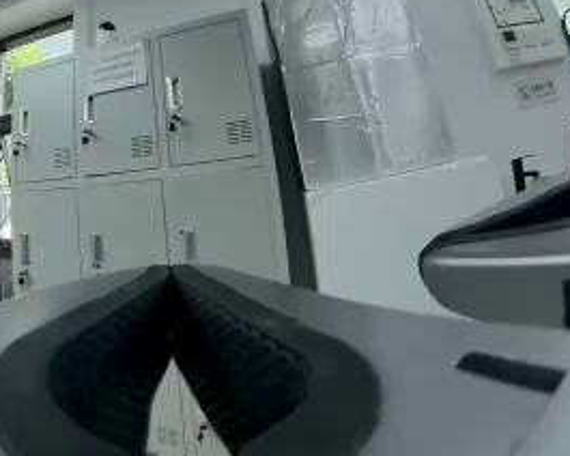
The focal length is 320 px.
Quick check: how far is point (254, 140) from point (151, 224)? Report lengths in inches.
14.6
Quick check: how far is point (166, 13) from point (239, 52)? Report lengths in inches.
28.6
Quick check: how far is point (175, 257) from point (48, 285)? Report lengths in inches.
17.8
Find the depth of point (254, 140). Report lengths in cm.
85.4
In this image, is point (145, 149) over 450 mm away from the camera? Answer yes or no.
Yes.
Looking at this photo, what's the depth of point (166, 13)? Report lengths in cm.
119.4
